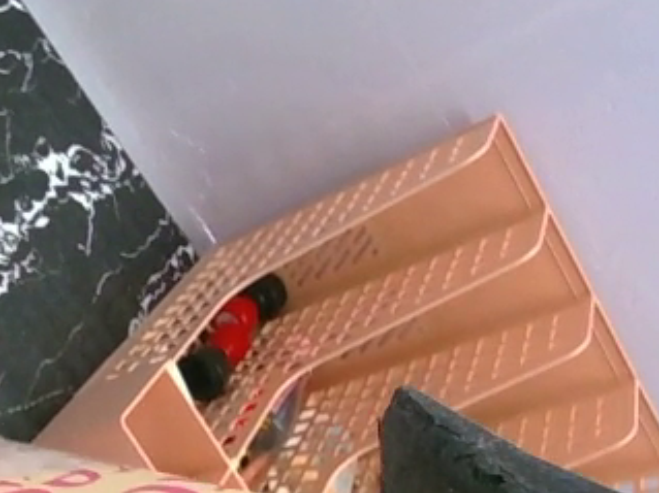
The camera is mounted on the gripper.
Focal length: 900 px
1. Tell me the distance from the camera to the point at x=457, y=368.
28.9 in.
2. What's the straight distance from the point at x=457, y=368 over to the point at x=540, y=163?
6.6 in.
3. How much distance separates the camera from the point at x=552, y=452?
28.9 in.
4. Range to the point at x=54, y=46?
28.3 in.
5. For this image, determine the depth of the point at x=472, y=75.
27.5 in.
